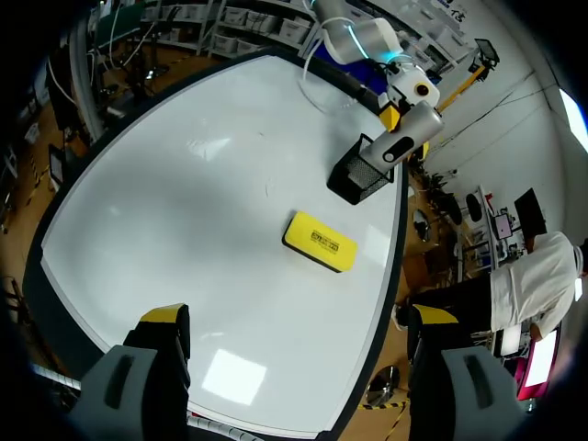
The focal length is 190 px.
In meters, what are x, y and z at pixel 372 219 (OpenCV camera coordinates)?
(0.147, -0.011, 0.368)

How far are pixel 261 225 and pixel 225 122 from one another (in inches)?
8.58

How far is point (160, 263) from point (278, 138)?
0.976ft

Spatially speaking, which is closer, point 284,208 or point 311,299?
point 311,299

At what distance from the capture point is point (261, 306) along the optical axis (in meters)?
0.233

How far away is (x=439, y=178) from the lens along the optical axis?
2.259 metres

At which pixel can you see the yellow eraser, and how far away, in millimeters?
[321,241], 274 millimeters

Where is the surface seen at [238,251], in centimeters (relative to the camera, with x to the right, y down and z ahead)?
(-8.0, 3.5, 24.7)

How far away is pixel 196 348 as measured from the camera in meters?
0.179

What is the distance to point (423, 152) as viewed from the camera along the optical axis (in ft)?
0.755

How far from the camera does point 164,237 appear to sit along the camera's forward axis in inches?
8.33

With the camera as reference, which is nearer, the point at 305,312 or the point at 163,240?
the point at 163,240

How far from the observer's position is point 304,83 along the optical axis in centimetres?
48.4

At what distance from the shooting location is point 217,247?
0.780 feet

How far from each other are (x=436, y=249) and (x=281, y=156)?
69.65 inches

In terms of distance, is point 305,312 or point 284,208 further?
point 284,208

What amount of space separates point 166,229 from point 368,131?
55.9cm

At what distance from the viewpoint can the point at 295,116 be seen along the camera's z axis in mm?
395
